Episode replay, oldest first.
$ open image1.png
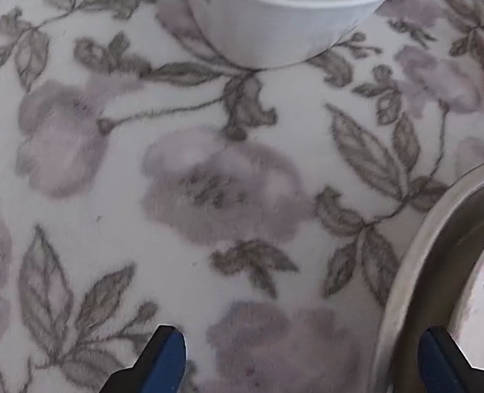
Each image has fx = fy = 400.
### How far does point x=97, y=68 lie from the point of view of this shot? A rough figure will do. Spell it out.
Nineteen centimetres

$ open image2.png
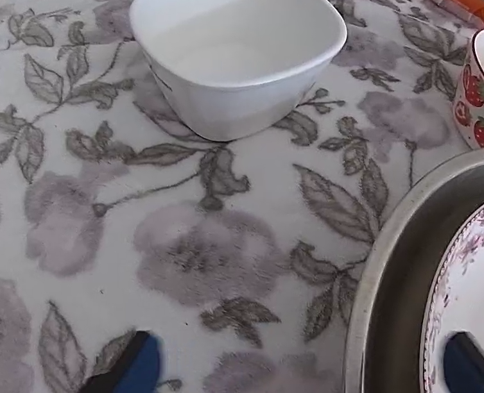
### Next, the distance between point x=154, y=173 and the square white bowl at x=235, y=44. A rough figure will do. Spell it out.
Eleven centimetres

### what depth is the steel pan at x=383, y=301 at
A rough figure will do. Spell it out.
Thirteen centimetres

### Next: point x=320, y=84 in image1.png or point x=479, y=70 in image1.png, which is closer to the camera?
Point x=320, y=84 in image1.png

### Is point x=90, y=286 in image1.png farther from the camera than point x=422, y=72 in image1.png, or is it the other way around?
Point x=422, y=72 in image1.png

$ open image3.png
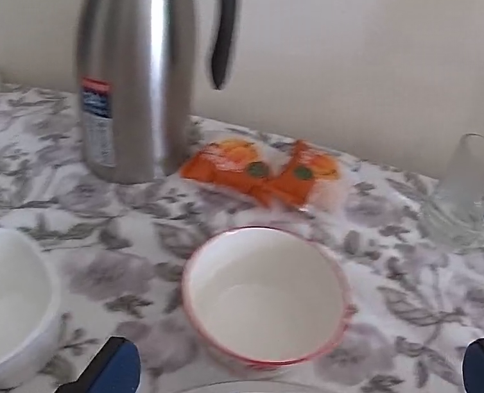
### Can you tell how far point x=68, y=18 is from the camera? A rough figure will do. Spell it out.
Forty-nine centimetres

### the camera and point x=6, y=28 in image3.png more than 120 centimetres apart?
No

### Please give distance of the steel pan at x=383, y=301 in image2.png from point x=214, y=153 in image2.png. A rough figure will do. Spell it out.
Thirteen centimetres

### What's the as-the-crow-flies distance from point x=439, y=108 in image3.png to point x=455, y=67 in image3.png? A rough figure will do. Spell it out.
Six centimetres

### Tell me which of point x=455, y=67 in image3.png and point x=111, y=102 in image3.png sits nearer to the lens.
Point x=111, y=102 in image3.png

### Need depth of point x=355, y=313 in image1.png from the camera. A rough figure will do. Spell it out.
Sixteen centimetres

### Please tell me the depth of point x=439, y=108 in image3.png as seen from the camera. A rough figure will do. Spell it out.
Forty-seven centimetres

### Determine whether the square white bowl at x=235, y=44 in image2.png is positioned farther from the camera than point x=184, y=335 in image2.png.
Yes

